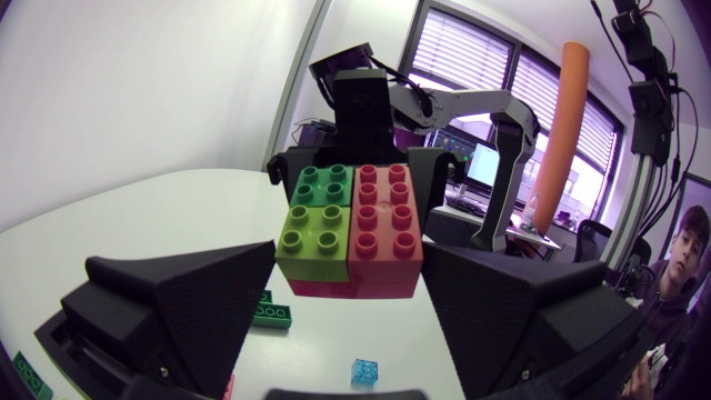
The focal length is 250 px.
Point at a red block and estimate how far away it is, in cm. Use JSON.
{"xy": [383, 261], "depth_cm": 9.6}
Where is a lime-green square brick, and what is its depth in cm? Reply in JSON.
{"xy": [312, 246], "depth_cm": 10.4}
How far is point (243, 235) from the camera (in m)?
0.528
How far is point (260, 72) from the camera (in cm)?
105.9
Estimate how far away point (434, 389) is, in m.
0.256
